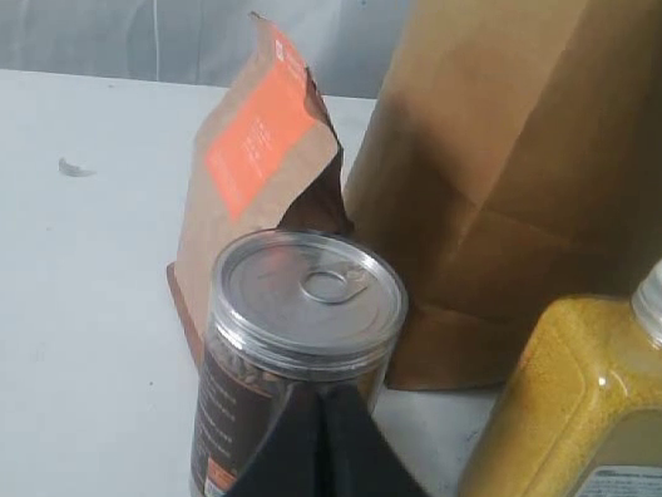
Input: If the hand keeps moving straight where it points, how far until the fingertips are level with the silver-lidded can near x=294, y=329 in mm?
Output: The silver-lidded can near x=294, y=329 is 87 millimeters ahead.
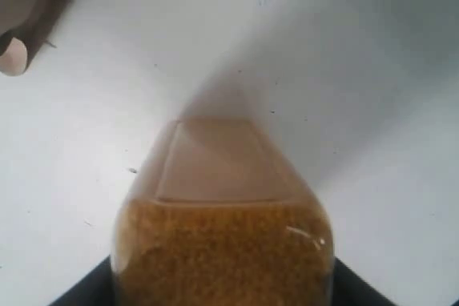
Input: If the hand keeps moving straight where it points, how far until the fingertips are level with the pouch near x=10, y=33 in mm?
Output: The pouch near x=10, y=33 is 74 millimeters ahead.
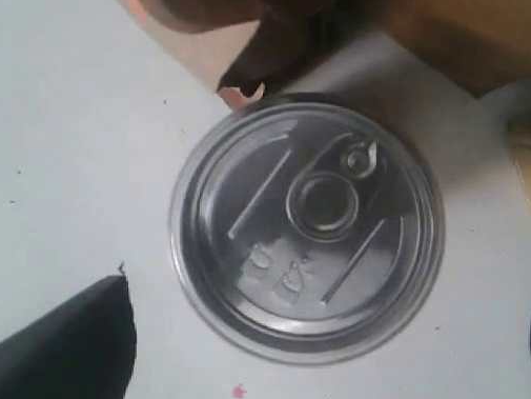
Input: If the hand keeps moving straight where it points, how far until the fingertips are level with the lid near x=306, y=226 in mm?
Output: The lid near x=306, y=226 is 33 millimeters ahead.
